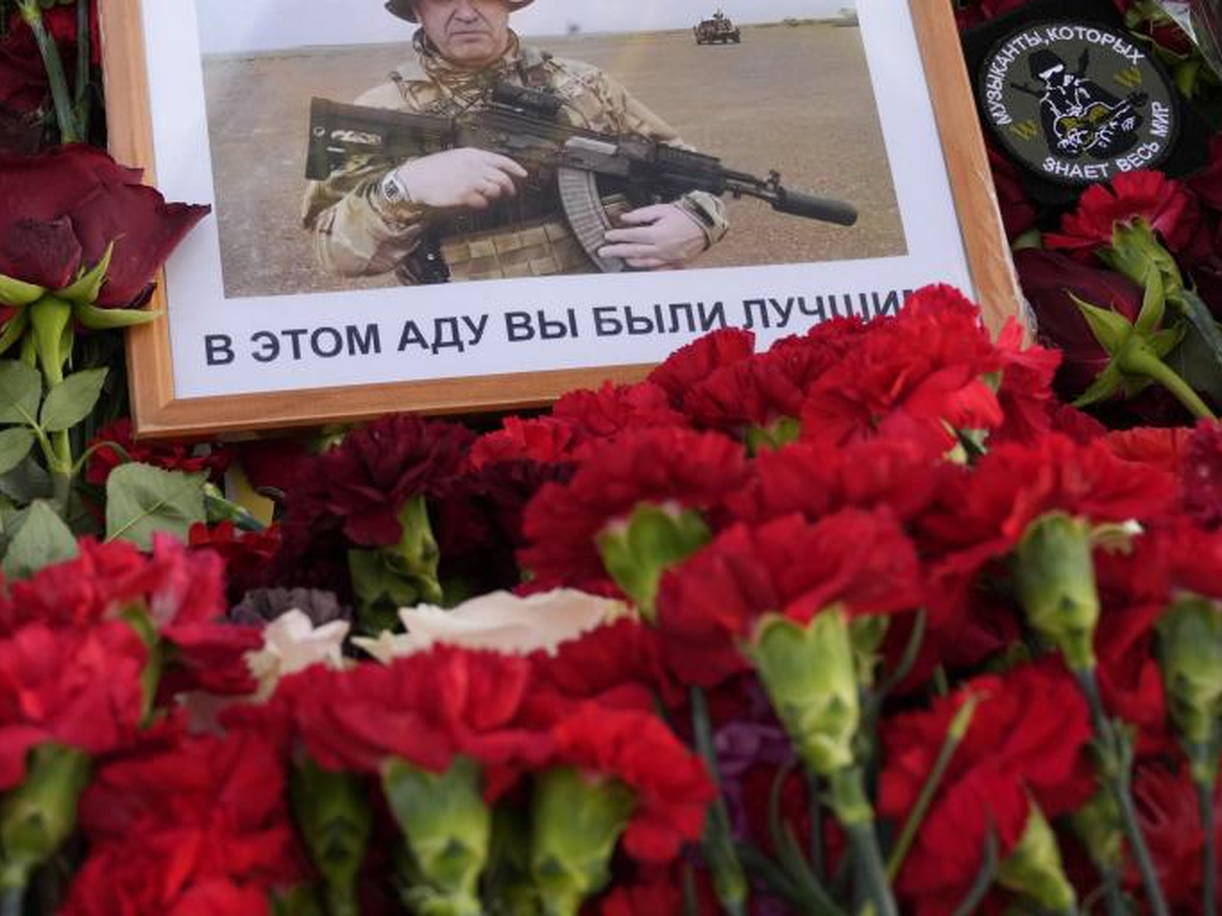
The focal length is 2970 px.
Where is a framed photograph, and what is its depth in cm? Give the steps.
Position in the image: (530, 126)
Endpoints: (115, 154), (967, 83)
Size in pixels = √((967 − 115)² + (154 − 83)²) = 855 px
Physical size ≈ 31.5 cm
Depth = focal length × physical size / size in pixels = 2970 × 31.5 / 855 = 109.4 cm
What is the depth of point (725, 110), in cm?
110.9
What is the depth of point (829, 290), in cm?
108.4
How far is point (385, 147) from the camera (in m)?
1.079
